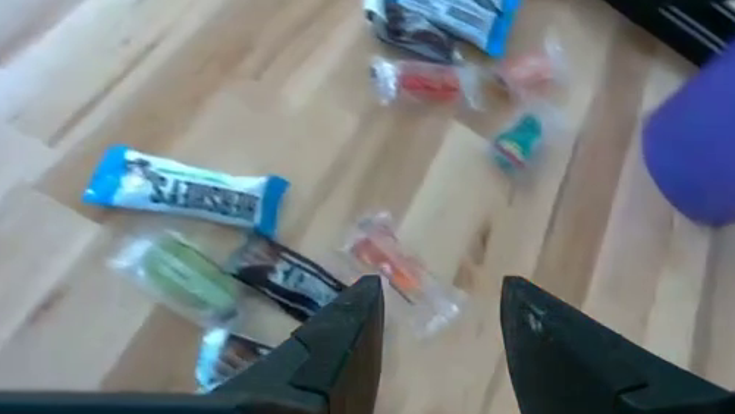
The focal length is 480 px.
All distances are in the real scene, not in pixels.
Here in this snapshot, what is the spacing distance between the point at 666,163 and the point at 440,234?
193 millimetres

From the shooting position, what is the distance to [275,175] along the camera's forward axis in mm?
278

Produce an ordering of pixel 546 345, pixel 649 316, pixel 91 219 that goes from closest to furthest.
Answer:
pixel 546 345 < pixel 91 219 < pixel 649 316

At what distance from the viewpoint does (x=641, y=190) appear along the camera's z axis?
0.347 meters

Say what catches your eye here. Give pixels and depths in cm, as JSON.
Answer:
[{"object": "larger blue-and-dark bar", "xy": [446, 6], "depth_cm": 33.6}, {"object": "dark wrapper", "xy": [283, 276], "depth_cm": 24.6}, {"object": "small green sweet", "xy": [523, 138], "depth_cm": 32.3}, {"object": "orange-red sweet", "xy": [398, 264], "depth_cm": 27.8}, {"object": "blue bar", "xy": [188, 194], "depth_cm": 25.1}]

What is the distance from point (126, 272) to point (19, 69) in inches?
4.91

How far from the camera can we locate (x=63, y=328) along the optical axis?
0.744 ft

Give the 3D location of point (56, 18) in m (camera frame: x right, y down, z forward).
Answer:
(-0.173, -0.105, 0.279)

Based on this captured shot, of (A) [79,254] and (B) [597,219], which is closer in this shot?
(A) [79,254]

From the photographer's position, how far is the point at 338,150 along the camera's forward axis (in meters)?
0.294

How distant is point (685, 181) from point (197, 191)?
0.333 m

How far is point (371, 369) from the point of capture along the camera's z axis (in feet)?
0.285

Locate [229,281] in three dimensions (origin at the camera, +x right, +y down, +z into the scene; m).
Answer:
(-0.069, 0.037, 0.244)

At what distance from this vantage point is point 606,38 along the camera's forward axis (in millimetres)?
395

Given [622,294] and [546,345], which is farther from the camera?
[622,294]

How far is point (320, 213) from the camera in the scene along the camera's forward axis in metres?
0.277

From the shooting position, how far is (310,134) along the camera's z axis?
294 mm
